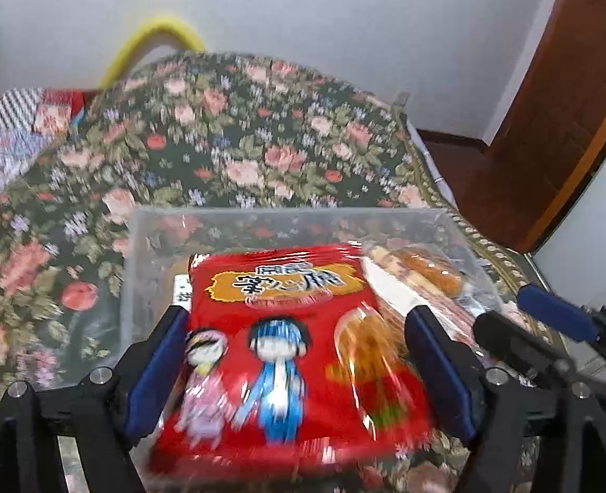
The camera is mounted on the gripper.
Of pixel x=472, y=39 and pixel x=319, y=474, the camera is closer to pixel x=319, y=474.
The range from the camera to pixel x=123, y=99 is 440 mm.
The depth of pixel x=372, y=4 exceeds that of pixel x=417, y=303 by 998 mm.
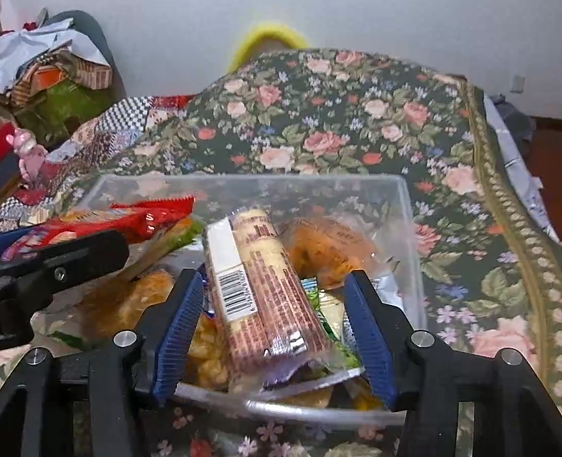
Of pixel x=385, y=431 and pixel x=239, y=84, the camera is closer to pixel x=385, y=431.
The range from the camera to pixel x=54, y=54 is 1077 mm.
The depth of pixel x=214, y=53 exceeds that of pixel x=157, y=127 by 777 mm.
